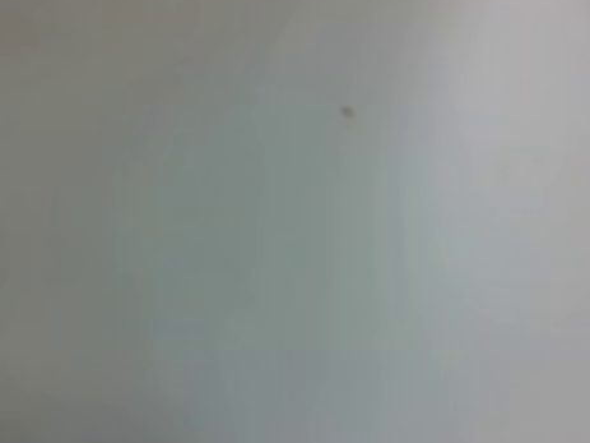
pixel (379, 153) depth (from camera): 0.440 metres.
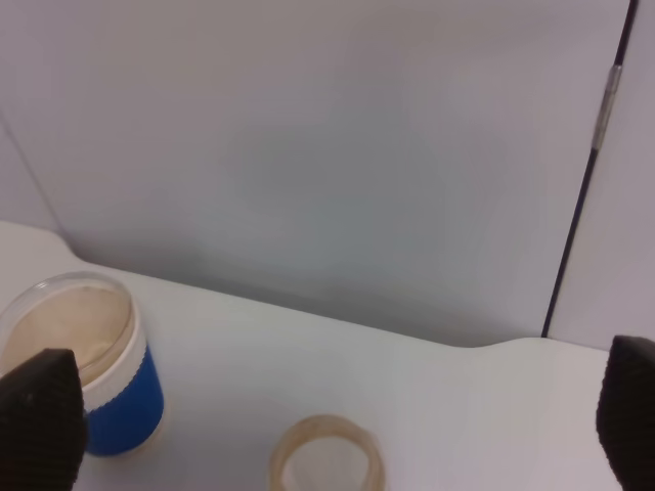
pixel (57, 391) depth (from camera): 0.105 metres.
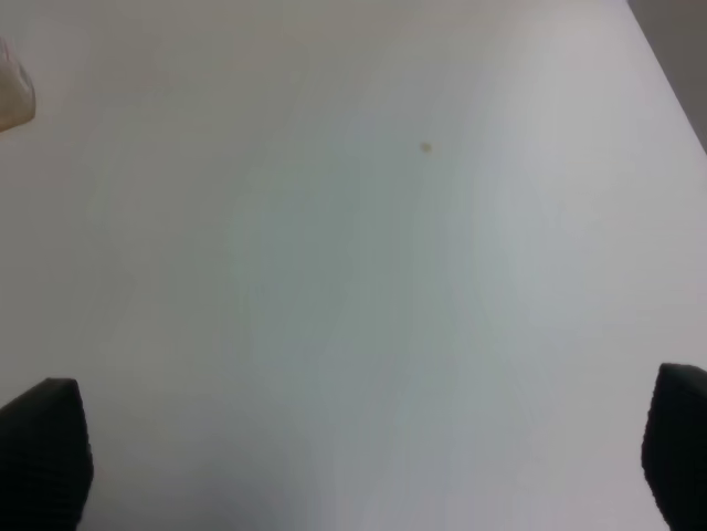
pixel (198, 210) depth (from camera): 0.429 metres.
